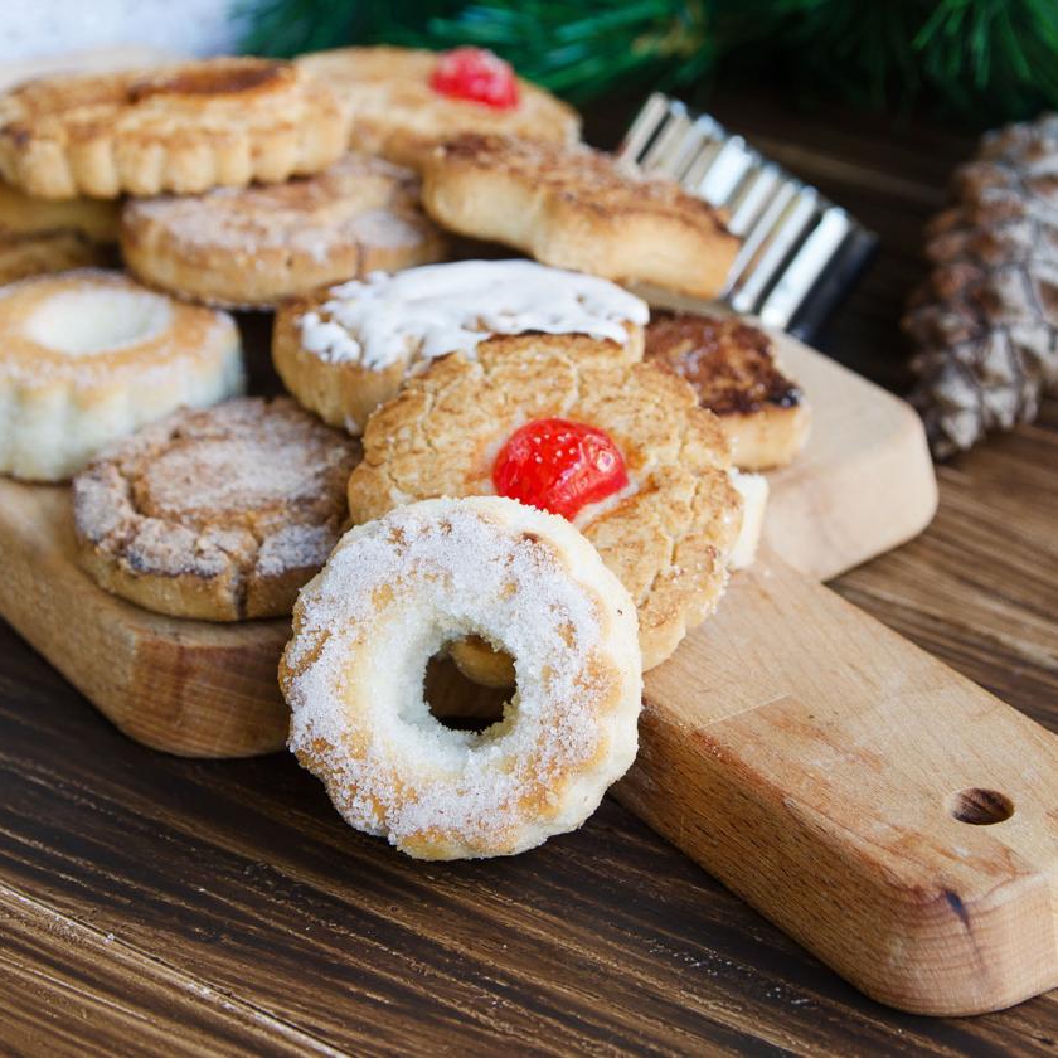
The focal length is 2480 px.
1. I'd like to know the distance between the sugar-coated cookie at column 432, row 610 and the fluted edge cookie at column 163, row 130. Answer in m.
0.148
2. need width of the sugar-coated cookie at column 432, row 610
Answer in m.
0.060
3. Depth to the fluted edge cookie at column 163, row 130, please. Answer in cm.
51.2
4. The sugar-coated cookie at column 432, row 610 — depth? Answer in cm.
41.5
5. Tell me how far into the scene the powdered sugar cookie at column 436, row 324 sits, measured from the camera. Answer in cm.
47.1
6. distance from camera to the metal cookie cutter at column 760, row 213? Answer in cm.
56.8
